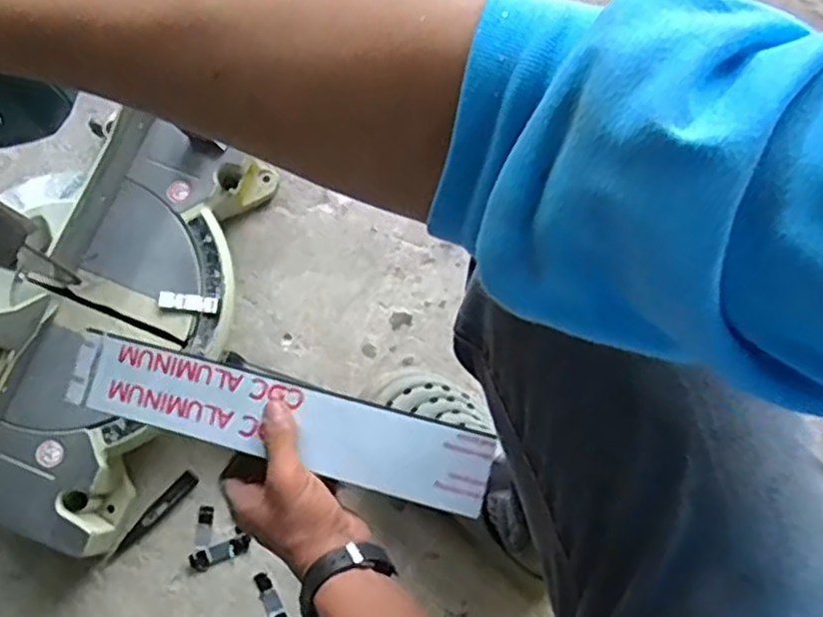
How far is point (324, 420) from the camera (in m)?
0.553
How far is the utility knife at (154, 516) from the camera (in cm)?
76.8
